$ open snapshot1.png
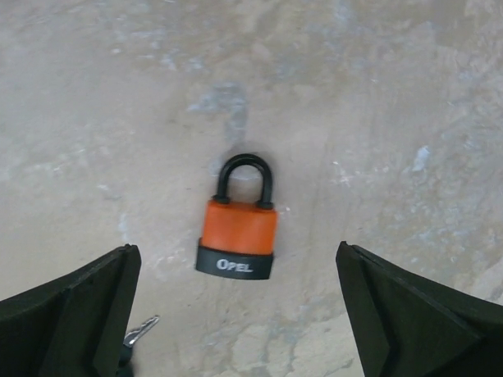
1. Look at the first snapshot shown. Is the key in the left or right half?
left
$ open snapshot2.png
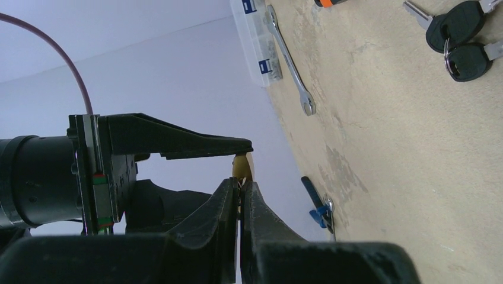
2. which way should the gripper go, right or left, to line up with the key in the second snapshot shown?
right
